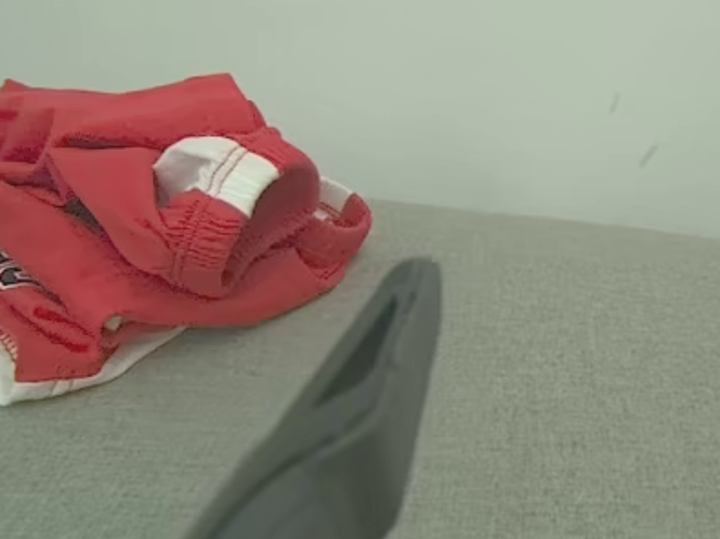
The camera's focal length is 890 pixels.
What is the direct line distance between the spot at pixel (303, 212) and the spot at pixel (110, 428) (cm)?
About 10.3 cm.
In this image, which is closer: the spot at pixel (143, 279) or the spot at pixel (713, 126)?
The spot at pixel (143, 279).
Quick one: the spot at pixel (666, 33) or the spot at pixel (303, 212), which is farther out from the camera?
The spot at pixel (666, 33).
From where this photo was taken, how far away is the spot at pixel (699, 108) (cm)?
About 58.1 cm.
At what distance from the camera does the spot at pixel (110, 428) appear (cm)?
About 32.4 cm.
